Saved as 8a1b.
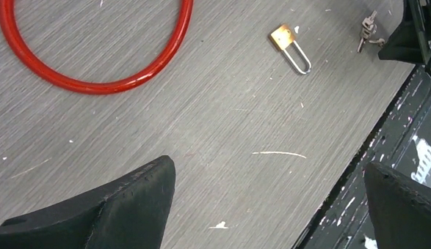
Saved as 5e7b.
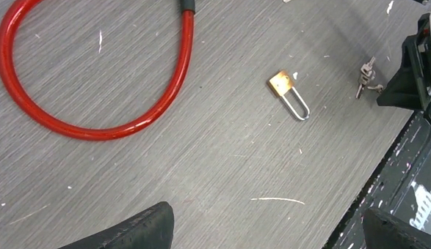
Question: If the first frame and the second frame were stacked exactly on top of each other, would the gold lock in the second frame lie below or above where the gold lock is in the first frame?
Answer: below

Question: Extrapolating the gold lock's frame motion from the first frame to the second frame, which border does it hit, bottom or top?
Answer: bottom

